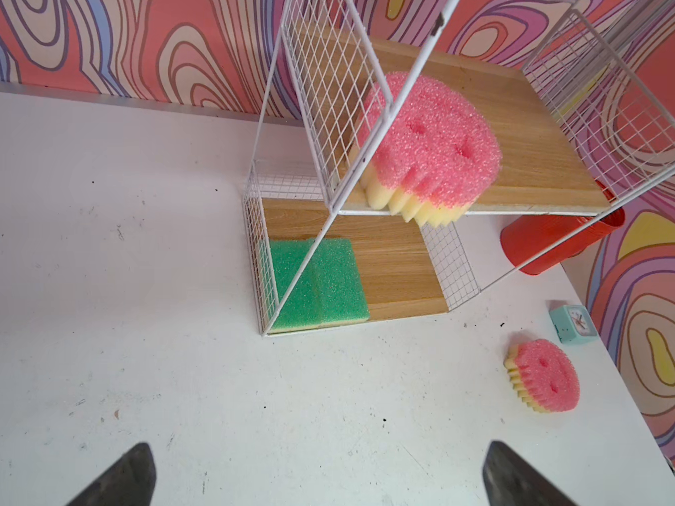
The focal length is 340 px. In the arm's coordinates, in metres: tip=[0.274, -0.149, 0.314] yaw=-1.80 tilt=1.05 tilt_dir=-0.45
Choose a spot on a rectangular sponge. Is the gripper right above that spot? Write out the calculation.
Rectangular sponge: pixel (327, 300)
Spot straight below the gripper: (212, 479)
Gap right in the picture ≈ 0.111 m
Gap up in the picture ≈ 0.186 m
Picture right, in the arm's axes = (cos(yaw), sin(yaw)) = (cos(-1.80), sin(-1.80)) = (-0.227, -0.974)
Picture up, in the arm's axes = (-sin(yaw), cos(yaw)) = (0.974, -0.227)
Move = gap right * picture right + gap up * picture up = 0.111 * (-0.227, -0.974) + 0.186 * (0.974, -0.227) = (0.156, -0.150) m
Goal = tip + move = (0.274, -0.149) + (0.156, -0.150) = (0.430, -0.299) m
Distance to move = sqrt(0.156^2 + (-0.150)^2) = 0.216 m
Lined up (within 0.02 m)? 0.216 >= 0.02, so no
